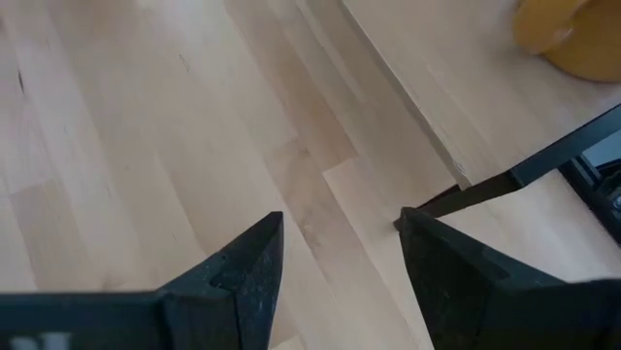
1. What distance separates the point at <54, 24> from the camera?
About 0.36 meters.
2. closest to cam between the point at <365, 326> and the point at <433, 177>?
The nearer one is the point at <365, 326>.
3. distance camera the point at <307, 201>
Depth: 0.32 meters.
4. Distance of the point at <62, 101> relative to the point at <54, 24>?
I'd say 0.10 meters.
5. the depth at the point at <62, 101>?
About 0.34 meters from the camera.
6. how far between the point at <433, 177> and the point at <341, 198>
Around 0.10 meters.
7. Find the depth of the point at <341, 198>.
Maybe 0.33 meters.
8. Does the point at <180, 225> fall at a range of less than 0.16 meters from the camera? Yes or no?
No.
